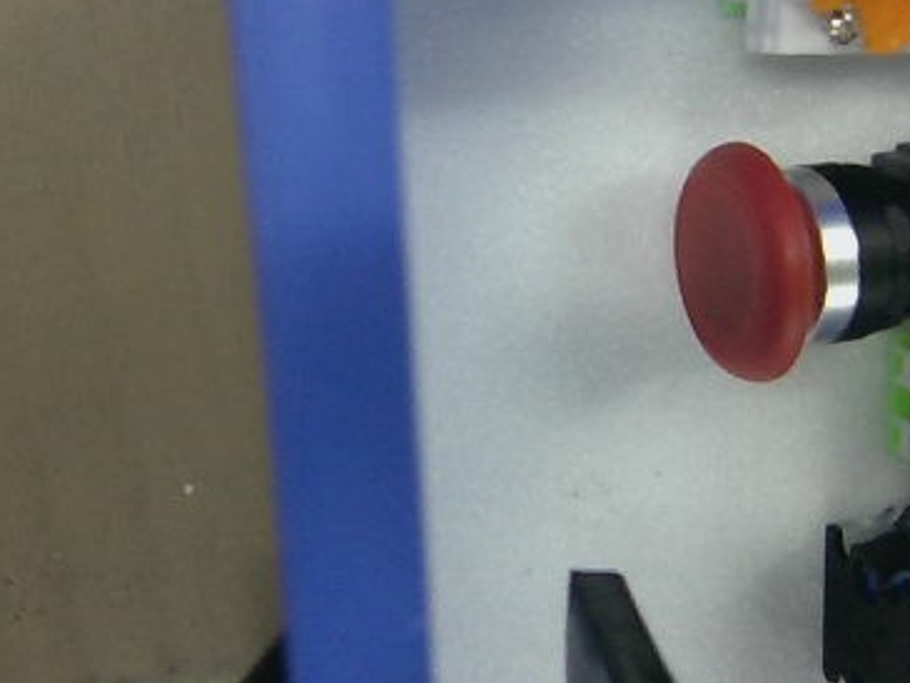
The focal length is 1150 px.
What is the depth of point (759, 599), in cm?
26.0
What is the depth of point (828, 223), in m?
0.206
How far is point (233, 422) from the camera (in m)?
0.242
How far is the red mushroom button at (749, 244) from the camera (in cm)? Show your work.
Real size ≈ 4.4 cm
Endpoints: (749, 145), (749, 380)
Apparent size = 380 − 145 = 235 px
Distance from the camera = focal length × real size ÷ apparent size = 1150 × 4.4 ÷ 235 = 21.5 cm
